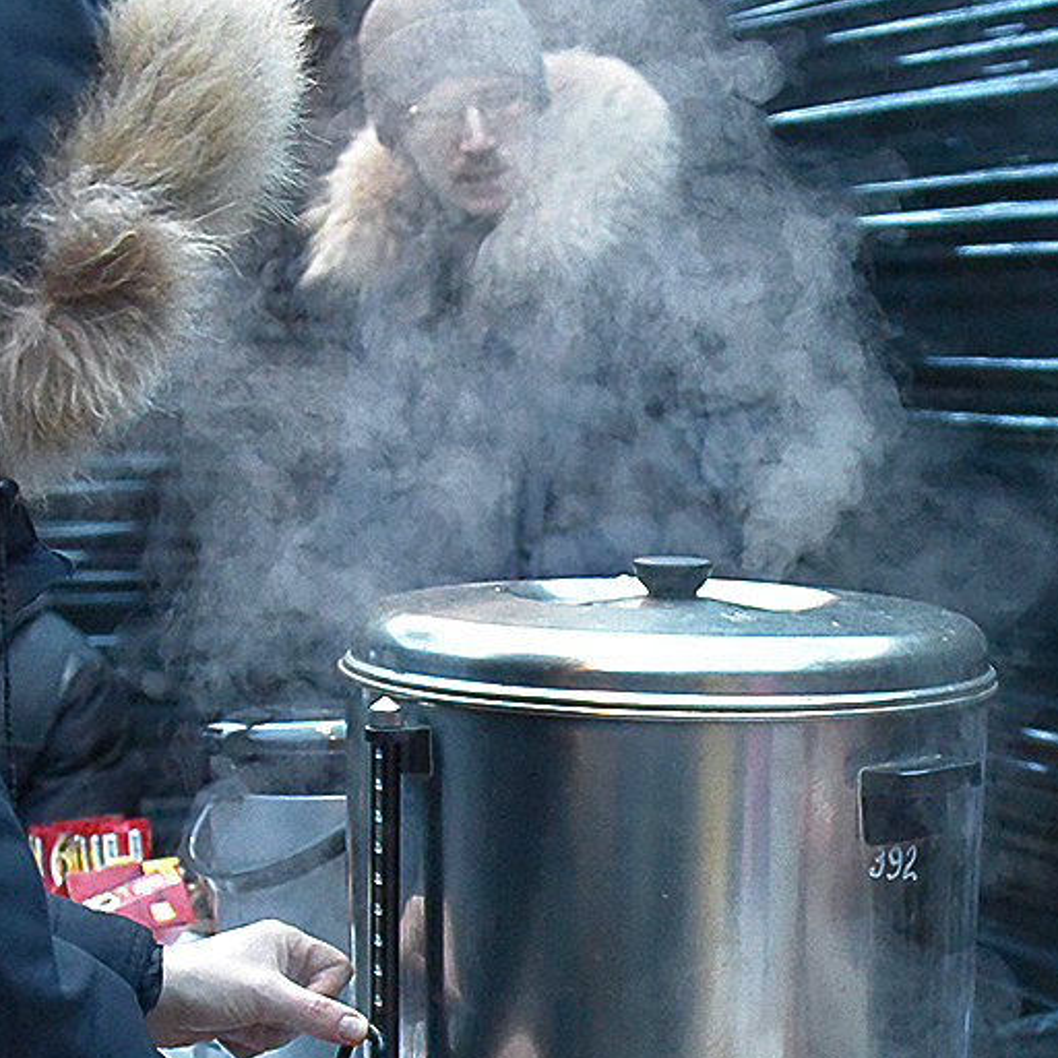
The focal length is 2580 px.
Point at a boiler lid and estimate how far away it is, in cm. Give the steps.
Location: (672, 647)
Edge pixels: (362, 641), (988, 654)
Apparent span = sqrt((988 - 362)^2 + (654 - 641)^2) = 626 px
Physical span ≈ 32.8 cm
Distance from the camera = focal length * physical span / apparent span = 2580 * 32.8 / 626 = 135.2 cm
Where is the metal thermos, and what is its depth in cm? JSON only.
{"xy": [672, 984], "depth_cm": 134.3}
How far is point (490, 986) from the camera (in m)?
1.370
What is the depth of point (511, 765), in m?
1.330
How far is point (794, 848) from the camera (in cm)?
134.4
